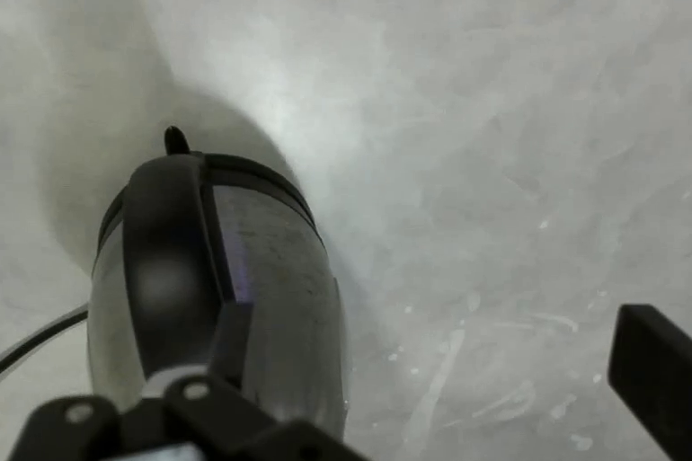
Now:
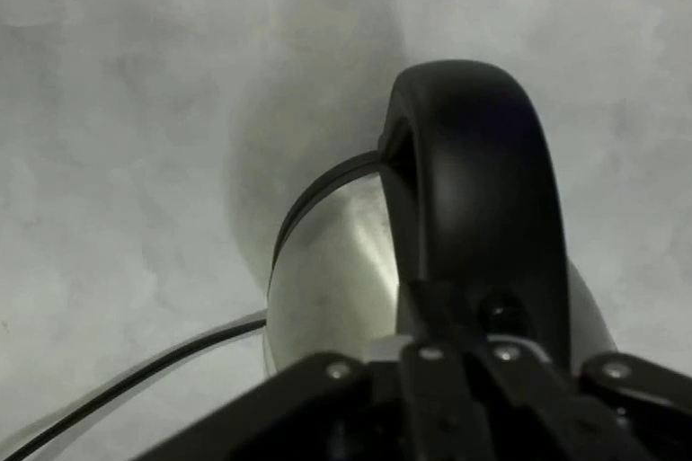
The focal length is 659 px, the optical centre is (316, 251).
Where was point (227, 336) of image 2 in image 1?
[75, 321]
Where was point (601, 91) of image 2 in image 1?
[347, 91]
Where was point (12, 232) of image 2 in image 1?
out of view
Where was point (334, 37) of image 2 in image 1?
[108, 74]
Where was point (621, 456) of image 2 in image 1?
on the gripper
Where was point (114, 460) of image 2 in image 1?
[1, 427]
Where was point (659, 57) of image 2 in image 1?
[389, 60]
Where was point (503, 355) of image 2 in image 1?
on the gripper
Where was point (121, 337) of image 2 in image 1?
out of view
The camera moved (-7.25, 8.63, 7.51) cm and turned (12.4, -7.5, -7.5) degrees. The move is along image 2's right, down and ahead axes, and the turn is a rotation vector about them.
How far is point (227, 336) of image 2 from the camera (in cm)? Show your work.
In image 1: (75, 321)
Lens distortion: small
Without the rotation = (75, 321) rotated by (-12.4, 7.5, 7.5) degrees = (145, 438)
Disparity in y = 438 − 336 = 102 px
Pixels from centre = 438 − 251 = 187 px
Depth = (focal length × move down − pixels from centre × move ahead) ÷ disparity = (659 × 8.63 − 187 × 7.51) ÷ 102 = (5687.17 − 1404.37) ÷ 102 = 4282.8 ÷ 102 = 42.0 cm
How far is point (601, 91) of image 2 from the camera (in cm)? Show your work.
In image 1: (347, 91)
Lens distortion: small
Without the rotation = (347, 91) rotated by (-12.4, 7.5, 7.5) degrees = (444, 246)
Disparity in x = 444 − 601 = -157 px
Pixels from centre = 444 − 316 = 128 px
Depth = (focal length × move right − pixels from centre × move ahead) ÷ disparity = (659 × (-7.25) − 128 × 7.51) ÷ (-157) = (-4777.75 − 961.28) ÷ (-157) = -5739.03 ÷ (-157) = 36.6 cm
